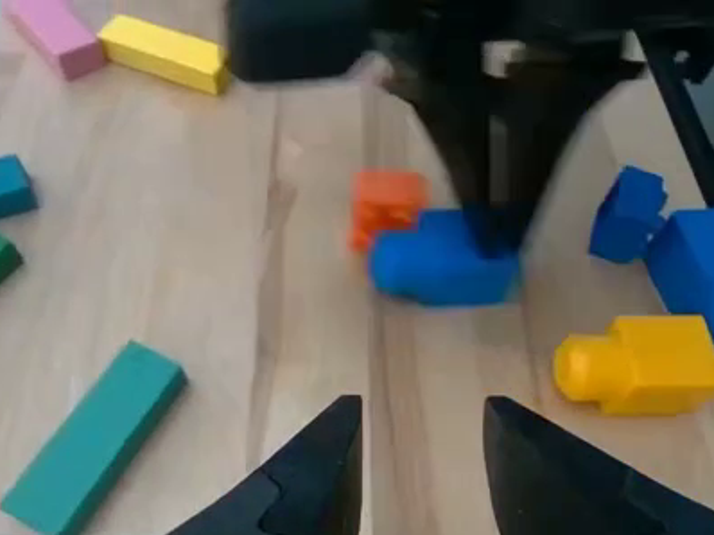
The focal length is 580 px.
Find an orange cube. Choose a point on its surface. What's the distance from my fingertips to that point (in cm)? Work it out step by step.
Where the fingertips would meet: at (419, 430), depth ~ 11.0 cm
Orange cube: at (386, 201), depth ~ 24.5 cm
Forward = object depth - fingertip depth = 24.5 - 11.0 = 13.5 cm
Right of the fingertips ~ -0.1 cm
Down from the fingertips ~ -7.2 cm
Straight-line distance = sqrt(forward**2 + right**2 + down**2) = sqrt(13.5**2 + (-0.1)**2 + (-7.2)**2) = 15.3 cm
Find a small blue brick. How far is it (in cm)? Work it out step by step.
Pixel: (445, 261)
Opposite edges: (368, 257), (517, 257)
Span in the image = 517 - 368 = 149 px
True span ~ 6.2 cm
Distance from the camera = focal length * true span / span in the image = 580 * 6.2 / 149 = 24.1 cm
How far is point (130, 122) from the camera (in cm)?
30.2
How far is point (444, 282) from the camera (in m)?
0.246
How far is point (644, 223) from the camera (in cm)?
26.0
